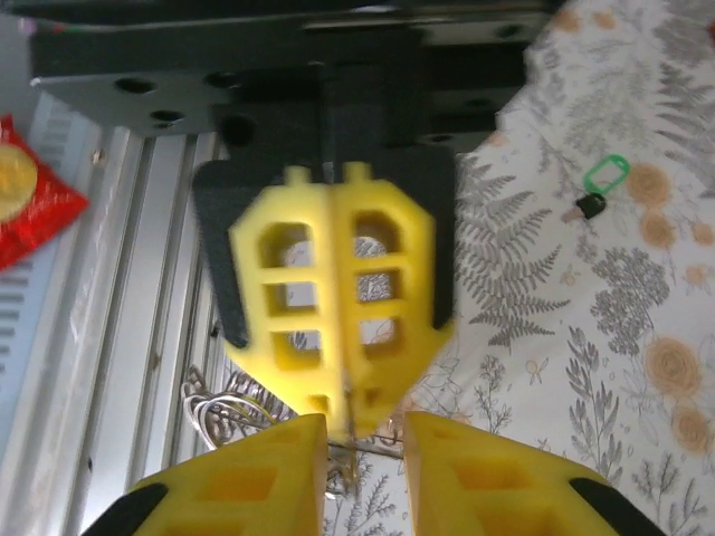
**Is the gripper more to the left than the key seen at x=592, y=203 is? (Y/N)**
Y

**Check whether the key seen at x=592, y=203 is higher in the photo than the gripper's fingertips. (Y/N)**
Y

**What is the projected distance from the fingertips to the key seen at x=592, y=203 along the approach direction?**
25.5 cm

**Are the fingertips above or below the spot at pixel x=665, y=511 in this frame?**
above

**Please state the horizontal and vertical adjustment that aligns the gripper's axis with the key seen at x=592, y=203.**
right: 18.1 cm, down: 2.6 cm

